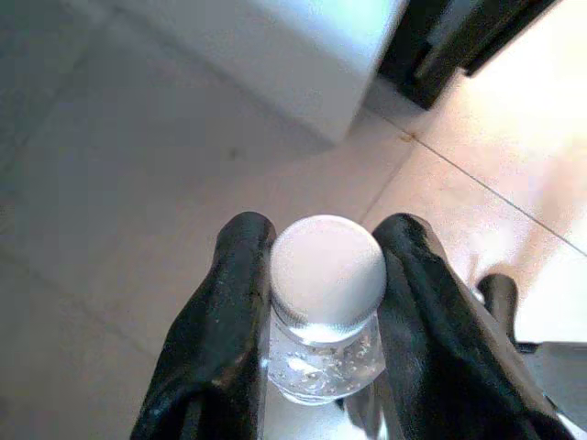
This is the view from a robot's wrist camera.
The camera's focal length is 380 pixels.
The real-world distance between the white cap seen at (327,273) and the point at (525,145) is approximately 707 millimeters.
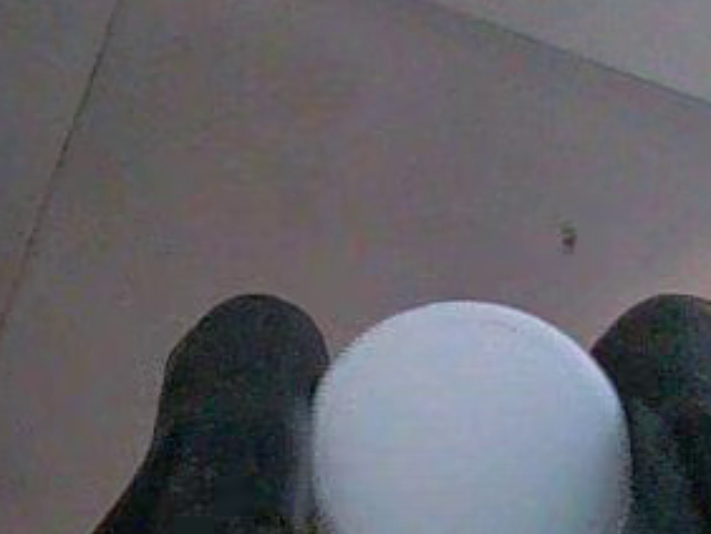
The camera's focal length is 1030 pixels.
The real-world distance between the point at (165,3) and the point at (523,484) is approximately 654 millimeters.
